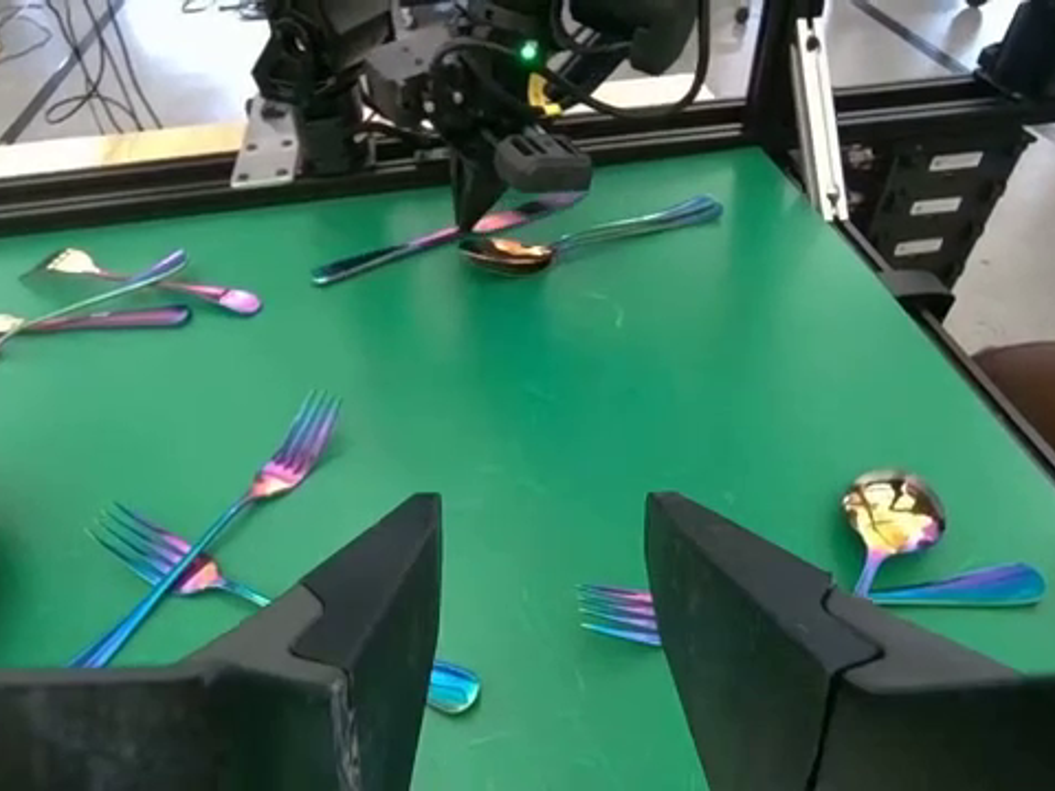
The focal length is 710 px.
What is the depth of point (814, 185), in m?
0.535
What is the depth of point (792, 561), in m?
0.080
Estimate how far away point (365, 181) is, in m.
0.582
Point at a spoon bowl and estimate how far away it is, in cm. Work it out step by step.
Pixel: (893, 506)
Endpoints: (851, 486), (902, 553)
Apparent span = √((902 − 851)² + (553 − 486)²) = 84 px
Real span ≈ 3.7 cm
Depth = focal length × real span / apparent span = 710 × 3.7 / 84 = 31.3 cm
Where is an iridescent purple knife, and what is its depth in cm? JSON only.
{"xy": [489, 223], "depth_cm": 54.2}
